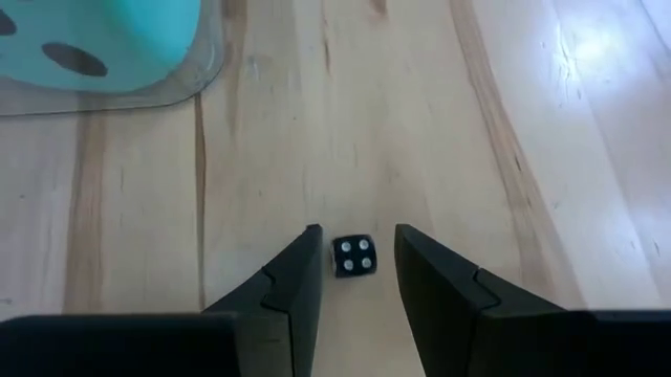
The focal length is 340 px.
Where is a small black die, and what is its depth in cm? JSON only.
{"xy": [354, 257], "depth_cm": 11.2}
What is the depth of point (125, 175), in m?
0.13
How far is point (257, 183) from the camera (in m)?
0.13
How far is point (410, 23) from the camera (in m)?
0.16
